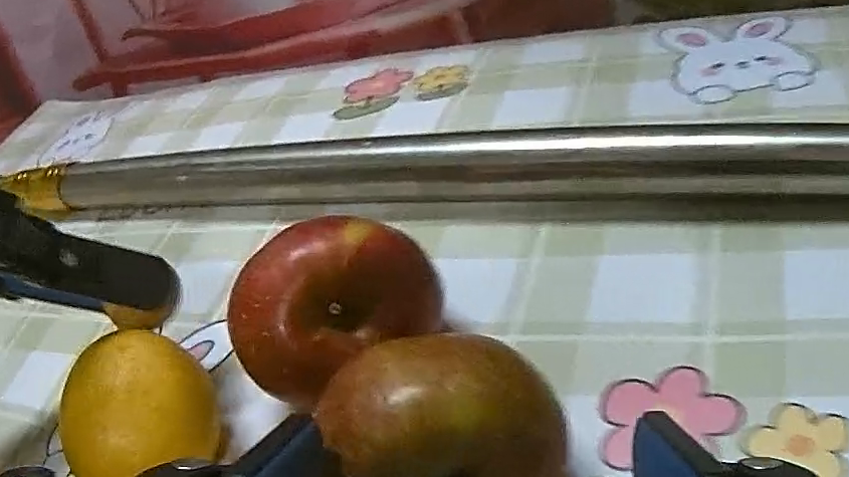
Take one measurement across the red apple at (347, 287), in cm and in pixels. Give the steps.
Real span ≈ 6.6 cm
Endpoints: (237, 354), (418, 245)
Span in pixels = √((418 - 237)² + (354 - 245)²) = 211 px
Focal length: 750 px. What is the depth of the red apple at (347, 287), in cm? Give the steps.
Distance = focal length × real span / span in pixels = 750 × 6.6 / 211 = 23.5 cm
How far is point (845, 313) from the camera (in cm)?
21.9
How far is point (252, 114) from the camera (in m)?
0.436
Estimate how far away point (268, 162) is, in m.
0.333
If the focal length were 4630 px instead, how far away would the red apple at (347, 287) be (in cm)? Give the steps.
Distance = focal length × real span / span in pixels = 4630 × 6.6 / 211 = 144.8 cm
